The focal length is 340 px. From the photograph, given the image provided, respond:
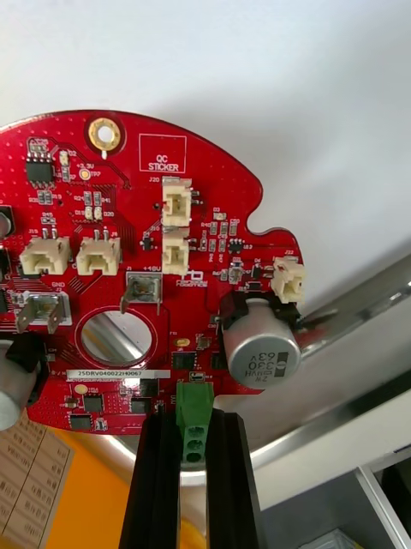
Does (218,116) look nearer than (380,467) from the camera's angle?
Yes

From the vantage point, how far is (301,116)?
10.8 cm

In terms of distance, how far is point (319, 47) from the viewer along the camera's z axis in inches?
3.96

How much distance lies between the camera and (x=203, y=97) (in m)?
0.10

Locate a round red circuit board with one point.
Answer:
[145, 256]

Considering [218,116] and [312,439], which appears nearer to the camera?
[218,116]

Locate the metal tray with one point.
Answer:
[342,334]

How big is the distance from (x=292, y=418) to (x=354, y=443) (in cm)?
8.2

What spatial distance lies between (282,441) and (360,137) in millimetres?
111

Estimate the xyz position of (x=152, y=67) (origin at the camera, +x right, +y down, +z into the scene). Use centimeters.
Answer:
(-1.3, -6.0, 10.0)

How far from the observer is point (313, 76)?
0.340 feet

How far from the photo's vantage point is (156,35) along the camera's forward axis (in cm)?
9.7

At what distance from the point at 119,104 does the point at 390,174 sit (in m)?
0.10

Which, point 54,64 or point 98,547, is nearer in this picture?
point 54,64

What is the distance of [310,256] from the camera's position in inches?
5.06

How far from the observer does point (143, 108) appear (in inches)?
4.11

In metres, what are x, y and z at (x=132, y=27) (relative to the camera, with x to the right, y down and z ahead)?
(-0.019, -0.069, 0.096)

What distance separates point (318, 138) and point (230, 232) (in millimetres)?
52

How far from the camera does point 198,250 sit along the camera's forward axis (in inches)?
3.49
